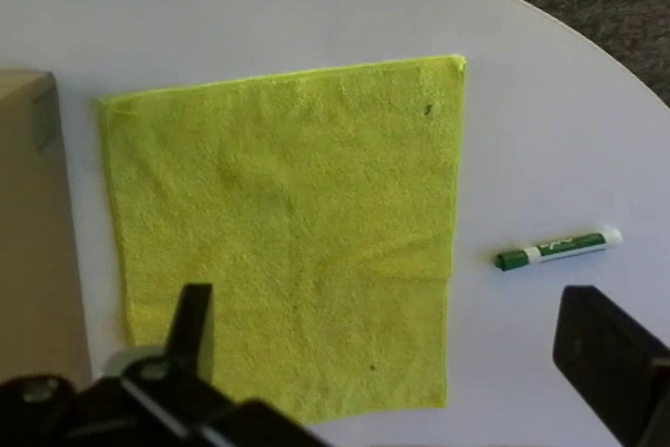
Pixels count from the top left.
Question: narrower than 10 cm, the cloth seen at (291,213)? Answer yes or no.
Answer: no

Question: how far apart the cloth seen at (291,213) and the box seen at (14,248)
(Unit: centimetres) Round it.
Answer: Looks like 26 cm.

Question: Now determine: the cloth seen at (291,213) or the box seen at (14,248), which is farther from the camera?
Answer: Looks like the cloth.

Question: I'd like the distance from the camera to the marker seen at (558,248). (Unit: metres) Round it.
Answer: Close to 0.62 m.

